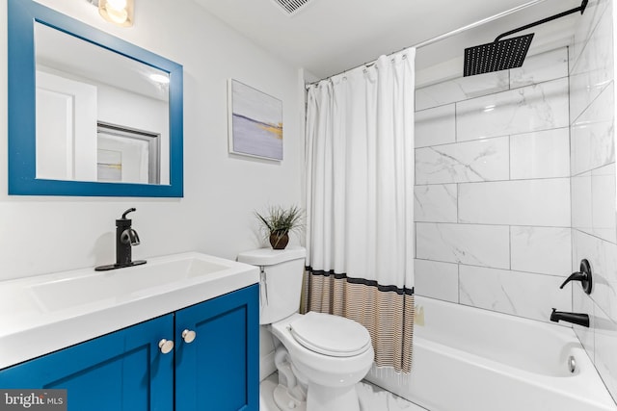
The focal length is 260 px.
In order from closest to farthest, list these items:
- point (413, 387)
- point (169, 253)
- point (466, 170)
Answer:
point (169, 253)
point (413, 387)
point (466, 170)

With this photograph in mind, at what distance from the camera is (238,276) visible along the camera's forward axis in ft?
3.31

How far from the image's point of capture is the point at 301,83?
2086 millimetres

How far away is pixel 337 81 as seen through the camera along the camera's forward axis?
6.22ft

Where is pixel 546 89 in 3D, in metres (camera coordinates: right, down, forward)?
(1.56, -0.76, 1.72)

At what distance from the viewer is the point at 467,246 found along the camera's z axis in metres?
2.01

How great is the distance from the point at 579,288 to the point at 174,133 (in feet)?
7.76

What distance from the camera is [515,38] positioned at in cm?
135

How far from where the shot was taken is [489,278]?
191 cm

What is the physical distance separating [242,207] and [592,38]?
77.5 inches

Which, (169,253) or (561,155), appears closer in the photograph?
(169,253)

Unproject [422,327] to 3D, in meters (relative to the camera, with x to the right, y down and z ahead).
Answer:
(0.92, 0.98, 2.10)

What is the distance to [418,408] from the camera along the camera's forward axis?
1518mm

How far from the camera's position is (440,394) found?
1457 mm

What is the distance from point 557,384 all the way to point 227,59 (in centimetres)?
235

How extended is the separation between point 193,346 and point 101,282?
0.47 m

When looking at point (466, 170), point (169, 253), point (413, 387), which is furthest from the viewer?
point (466, 170)

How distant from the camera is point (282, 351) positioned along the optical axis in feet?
5.67

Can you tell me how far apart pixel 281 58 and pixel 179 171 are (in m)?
1.20

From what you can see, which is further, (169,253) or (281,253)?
(281,253)

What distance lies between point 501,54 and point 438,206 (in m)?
1.09

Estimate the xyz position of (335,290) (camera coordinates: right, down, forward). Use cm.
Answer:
(19, 60, 185)

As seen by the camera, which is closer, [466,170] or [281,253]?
[281,253]
